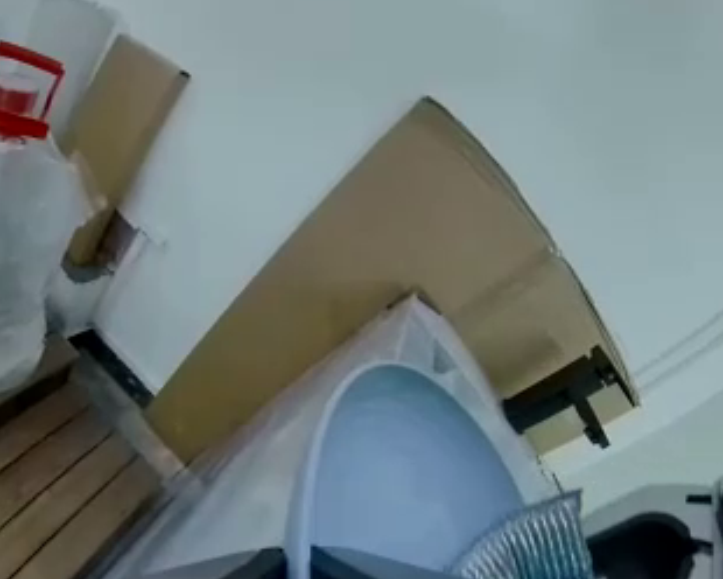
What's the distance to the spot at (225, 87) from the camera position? About 58.2 cm.
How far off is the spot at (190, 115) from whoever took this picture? The spot at (190, 115) sits about 60.3 cm away.
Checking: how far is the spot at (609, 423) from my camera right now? Roughly 56.7 cm from the viewpoint.
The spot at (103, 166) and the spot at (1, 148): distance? They're about 33.9 cm apart.
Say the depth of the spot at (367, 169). I'd estimate 57.0 cm.
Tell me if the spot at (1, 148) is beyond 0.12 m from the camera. yes
